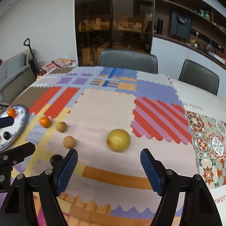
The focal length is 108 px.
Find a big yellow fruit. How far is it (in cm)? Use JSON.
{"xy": [118, 140], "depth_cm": 19.8}
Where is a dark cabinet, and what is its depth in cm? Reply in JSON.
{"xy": [113, 29], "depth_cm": 83.2}
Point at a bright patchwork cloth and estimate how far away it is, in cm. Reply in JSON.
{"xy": [103, 108], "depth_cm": 32.2}
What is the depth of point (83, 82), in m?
0.44
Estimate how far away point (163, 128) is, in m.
0.27
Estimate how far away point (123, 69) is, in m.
0.56
